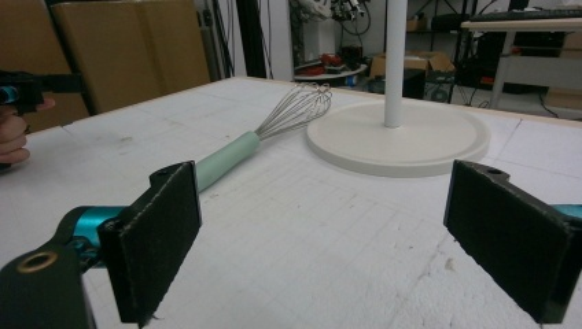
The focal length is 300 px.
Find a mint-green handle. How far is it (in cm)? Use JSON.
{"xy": [218, 162], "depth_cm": 30.3}
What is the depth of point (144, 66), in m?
1.897
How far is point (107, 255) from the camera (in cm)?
6.0
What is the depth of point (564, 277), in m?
0.060
